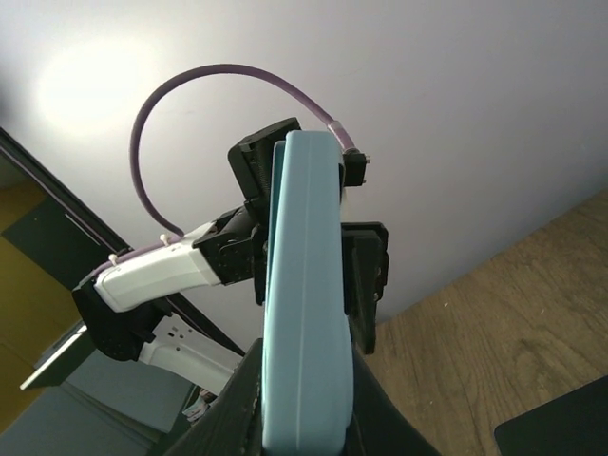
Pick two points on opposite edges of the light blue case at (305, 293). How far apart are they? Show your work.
Actual size: about 1.4 cm
Opposite edges: (266, 293), (342, 293)
Size in pixels = 342 - 266 = 76 px
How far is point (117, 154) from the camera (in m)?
0.736
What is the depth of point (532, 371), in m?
0.448
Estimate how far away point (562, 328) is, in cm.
46.3
